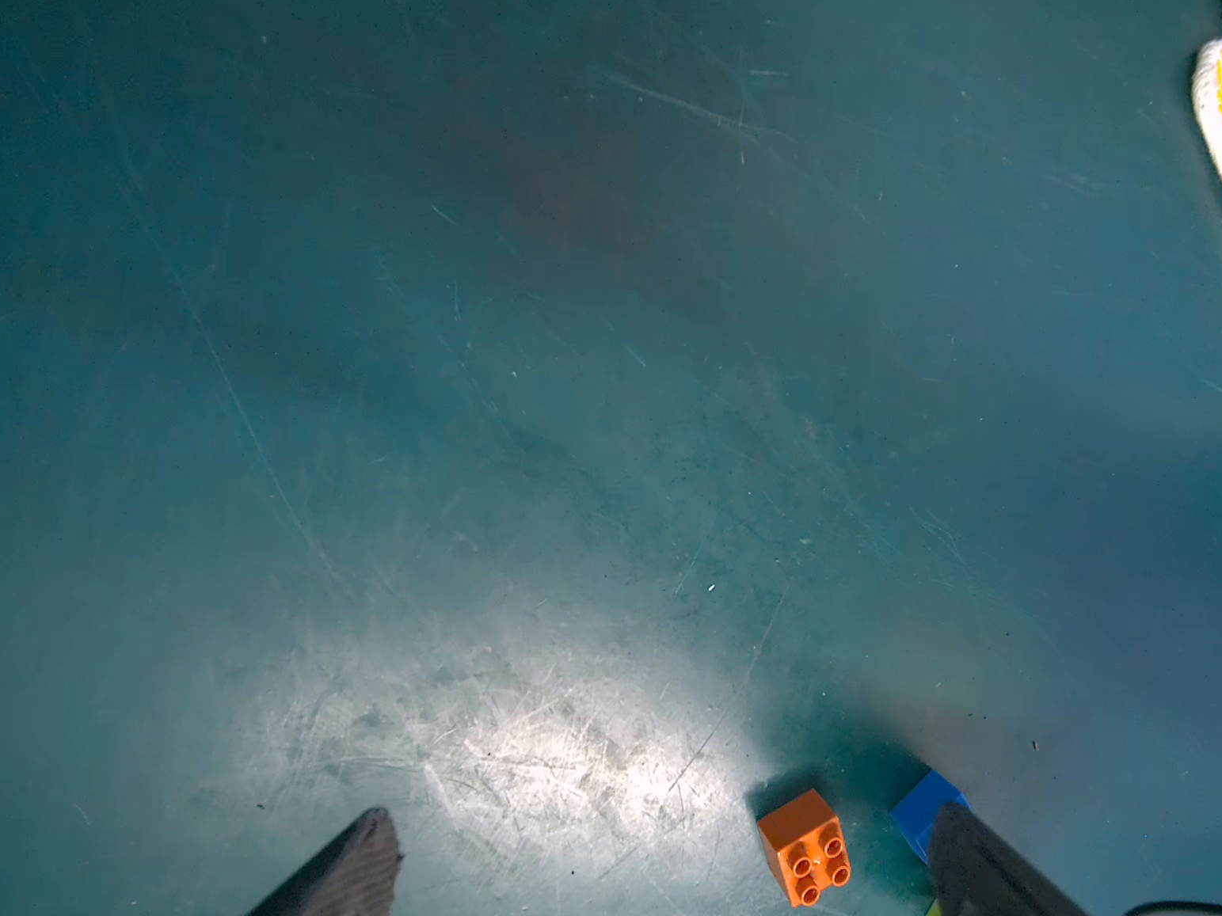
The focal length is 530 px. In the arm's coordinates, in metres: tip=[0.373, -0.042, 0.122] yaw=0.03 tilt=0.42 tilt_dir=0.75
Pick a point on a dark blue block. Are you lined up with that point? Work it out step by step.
Dark blue block: pixel (917, 811)
Going straight down, the gripper lands at: (570, 585)
Gap right in the picture ~ 0.163 m
Gap up in the picture ~ -0.123 m
Picture right, in the arm's axes = (cos(yaw), sin(yaw)) = (cos(0.03), sin(0.03)) = (1.000, 0.030)
Picture up, in the arm's axes = (-sin(yaw), cos(yaw)) = (-0.030, 1.000)
Move = gap right * picture right + gap up * picture up = 0.163 * (1.000, 0.030) + (-0.123) * (-0.030, 1.000) = (0.167, -0.118) m
New position = tip + move = (0.373, -0.042) + (0.167, -0.118) = (0.540, -0.160) m
Distance to move = sqrt(0.167**2 + (-0.118)**2) = 0.204 m
Lined up (within 0.02 m)? 0.204 >= 0.02, so no
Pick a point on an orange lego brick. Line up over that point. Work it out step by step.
Orange lego brick: pixel (806, 857)
Going straight down, the gripper lands at: (570, 585)
Gap right in the picture ~ 0.094 m
Gap up in the picture ~ -0.118 m
Picture right, in the arm's axes = (cos(yaw), sin(yaw)) = (cos(0.03), sin(0.03)) = (1.000, 0.030)
Picture up, in the arm's axes = (-sin(yaw), cos(yaw)) = (-0.030, 1.000)
Move = gap right * picture right + gap up * picture up = 0.094 * (1.000, 0.030) + (-0.118) * (-0.030, 1.000) = (0.098, -0.115) m
New position = tip + move = (0.373, -0.042) + (0.098, -0.115) = (0.471, -0.157) m
Distance to move = sqrt(0.098**2 + (-0.115)**2) = 0.151 m
Lined up before moving (within 0.02 m)? 0.151 >= 0.02, so no
